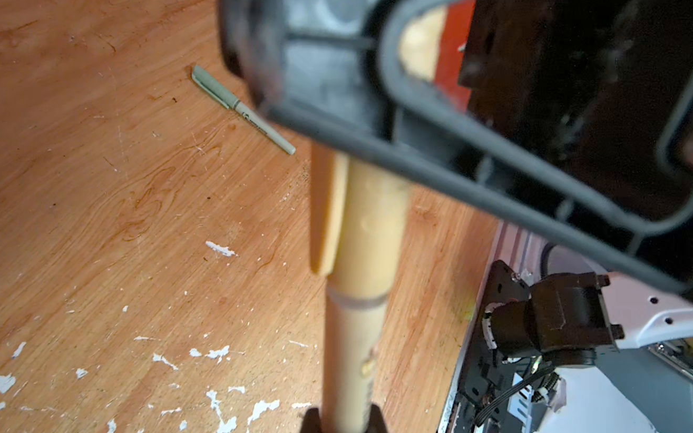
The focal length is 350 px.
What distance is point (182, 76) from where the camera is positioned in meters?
0.392

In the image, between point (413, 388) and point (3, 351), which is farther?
point (413, 388)

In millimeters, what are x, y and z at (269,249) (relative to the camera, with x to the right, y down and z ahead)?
(-81, 32, 369)

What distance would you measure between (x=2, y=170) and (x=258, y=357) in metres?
0.257

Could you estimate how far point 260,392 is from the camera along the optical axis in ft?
1.035

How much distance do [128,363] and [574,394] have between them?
1.841ft

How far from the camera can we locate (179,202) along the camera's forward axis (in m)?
0.341

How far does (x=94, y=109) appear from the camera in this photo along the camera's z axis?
0.333 meters

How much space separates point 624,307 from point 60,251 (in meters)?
0.496

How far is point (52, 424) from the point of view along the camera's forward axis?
0.797 ft

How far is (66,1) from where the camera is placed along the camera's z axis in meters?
0.358

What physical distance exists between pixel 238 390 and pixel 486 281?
360 mm

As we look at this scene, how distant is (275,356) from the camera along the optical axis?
333 mm

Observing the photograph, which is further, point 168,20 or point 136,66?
point 168,20

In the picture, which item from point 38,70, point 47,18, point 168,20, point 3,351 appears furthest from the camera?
point 168,20

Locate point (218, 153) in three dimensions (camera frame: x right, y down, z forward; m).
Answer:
(-0.138, -0.063, 0.380)

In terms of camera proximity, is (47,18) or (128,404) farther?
(47,18)

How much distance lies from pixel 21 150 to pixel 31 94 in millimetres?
54

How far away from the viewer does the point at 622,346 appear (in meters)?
0.335

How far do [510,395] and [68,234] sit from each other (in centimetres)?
48.6

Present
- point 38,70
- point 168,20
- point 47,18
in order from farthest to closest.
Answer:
point 168,20
point 47,18
point 38,70

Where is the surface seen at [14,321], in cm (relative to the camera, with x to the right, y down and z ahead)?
(-24.4, 7.2, 25.2)

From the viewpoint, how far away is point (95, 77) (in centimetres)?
34.5
